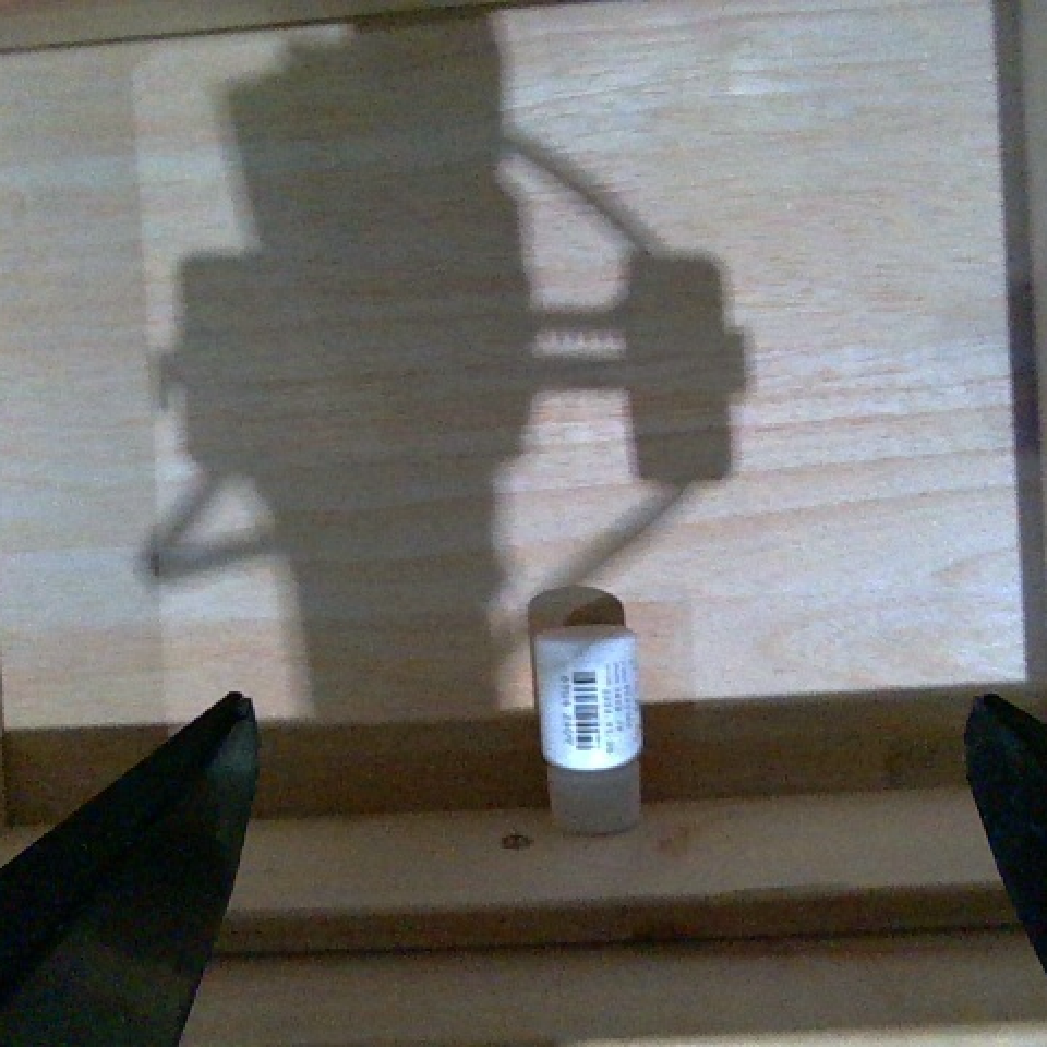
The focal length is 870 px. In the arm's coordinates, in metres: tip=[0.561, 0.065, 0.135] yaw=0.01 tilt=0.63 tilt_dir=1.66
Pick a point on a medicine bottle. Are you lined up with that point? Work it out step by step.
Medicine bottle: pixel (590, 731)
Where the gripper would land if lowered vertically: (589, 668)
Offset right in the picture ~ 0.000 m
Offset up in the picture ~ -0.017 m
Picture right, in the arm's axes = (cos(yaw), sin(yaw)) = (cos(0.01), sin(0.01)) = (1.000, 0.010)
Picture up, in the arm's axes = (-sin(yaw), cos(yaw)) = (-0.010, 1.000)
Move = offset right * picture right + offset up * picture up = 0.000 * (1.000, 0.010) + (-0.017) * (-0.010, 1.000) = (0.000, -0.017) m
New position = tip + move = (0.561, 0.065) + (0.000, -0.017) = (0.561, 0.048) m
Distance to move = sqrt(0.000**2 + (-0.017)**2) = 0.017 m
Lined up (within 0.02 m)? 0.017 < 0.02, so yes
